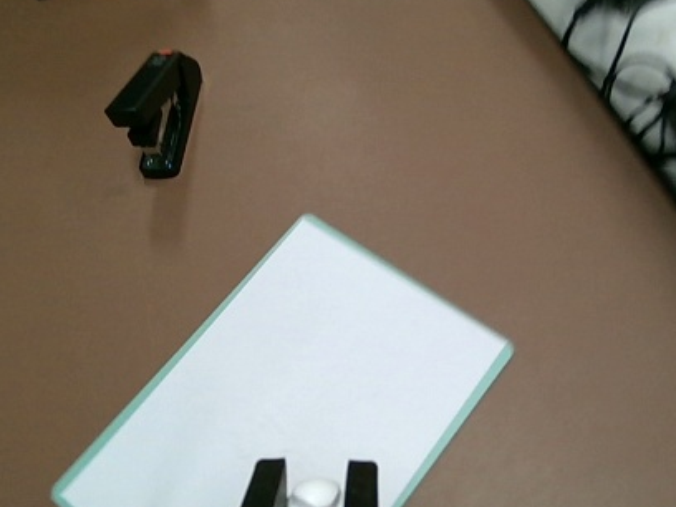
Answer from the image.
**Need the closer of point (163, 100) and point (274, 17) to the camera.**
Point (163, 100)

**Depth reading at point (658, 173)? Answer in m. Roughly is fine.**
Roughly 0.54 meters

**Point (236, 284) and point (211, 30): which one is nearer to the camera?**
Point (236, 284)

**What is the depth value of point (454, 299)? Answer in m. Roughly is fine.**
Roughly 0.52 meters

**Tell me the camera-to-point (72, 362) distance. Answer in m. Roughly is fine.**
Roughly 0.55 meters

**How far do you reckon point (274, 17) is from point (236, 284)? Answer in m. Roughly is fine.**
Roughly 0.33 meters

